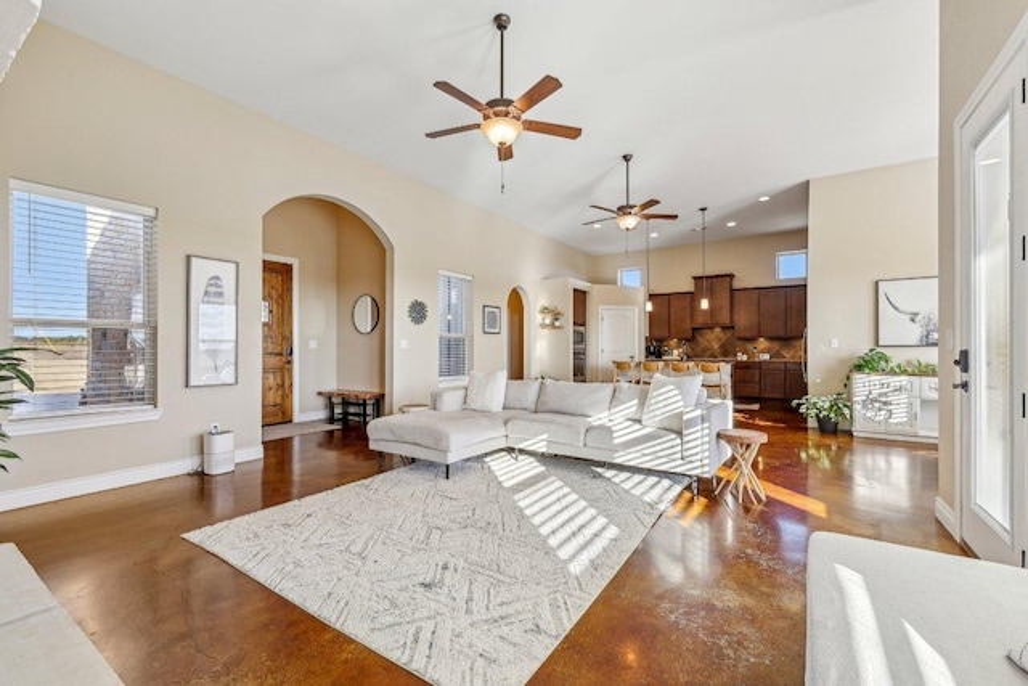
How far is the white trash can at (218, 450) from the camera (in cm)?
413.3
